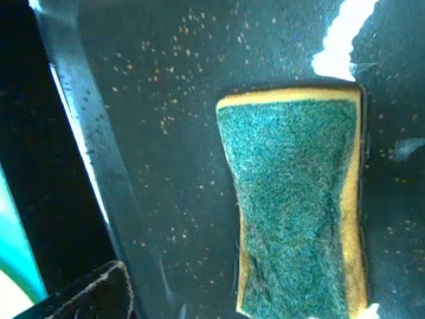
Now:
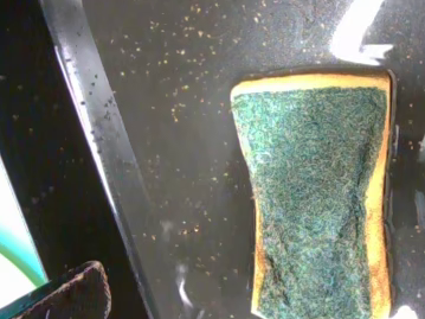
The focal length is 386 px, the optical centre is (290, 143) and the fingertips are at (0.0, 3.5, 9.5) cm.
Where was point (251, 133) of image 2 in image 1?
[235, 142]
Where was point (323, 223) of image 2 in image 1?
[301, 224]
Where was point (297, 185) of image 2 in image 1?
[277, 189]
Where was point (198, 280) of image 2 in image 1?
[186, 284]
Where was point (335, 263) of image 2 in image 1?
[313, 262]
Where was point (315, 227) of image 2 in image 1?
[294, 227]
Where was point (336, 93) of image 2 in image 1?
[311, 104]
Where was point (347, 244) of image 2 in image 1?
[324, 243]
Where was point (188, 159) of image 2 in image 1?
[176, 168]
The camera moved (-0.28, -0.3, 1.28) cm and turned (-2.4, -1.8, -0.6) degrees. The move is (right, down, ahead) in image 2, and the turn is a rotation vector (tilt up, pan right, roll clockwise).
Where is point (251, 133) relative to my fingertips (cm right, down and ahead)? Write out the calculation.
Same point in image 1: (235, 142)
Lens distortion: small
With the camera's turn undone = (235, 142) rotated by (2.4, 1.8, 0.6) degrees = (247, 125)
Parallax in y = 125 - 133 = -8 px, too small to triangulate
Estimated depth ≈ 12.9 cm
Right of the camera = (x - centre x) * depth / focal length = (251 - 290) * 12.9 / 386 = -1.3 cm
Down from the camera = (y - centre y) * depth / focal length = (133 - 143) * 12.9 / 386 = -0.3 cm
Offset = (right, down, depth) - fingertips = (-1.3, -0.3, 12.9) - (0.0, 3.5, 9.5) = (-1.3, -3.8, 3.4) cm
Would the fingertips close on that exact spot? no
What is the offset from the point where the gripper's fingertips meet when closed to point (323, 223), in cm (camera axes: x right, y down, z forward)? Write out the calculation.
Same point in image 1: (301, 224)
Lens distortion: small
With the camera's turn undone = (301, 224) rotated by (2.4, 1.8, 0.6) degrees = (312, 208)
Parallax in y = 208 - 223 = -15 px
Pixels from centre = 208 - 143 = 65 px
Depth = (focal length * move down - pixels from centre * move ahead) / parallax = (386 * (-0.3) - 65 * 1.28) / (-15) = (-115.8 - 83.2) / (-15) = -199 / (-15) = 13.3 cm
Right of the camera = (x - centre x) * depth / focal length = (323 - 290) * 13.3 / 386 = 1.1 cm
Down from the camera = (y - centre y) * depth / focal length = (223 - 143) * 13.3 / 386 = 2.8 cm
Offset = (right, down, depth) - fingertips = (1.1, 2.8, 13.3) - (0.0, 3.5, 9.5) = (1.1, -0.7, 3.8) cm
Would the fingertips close on that exact spot? no
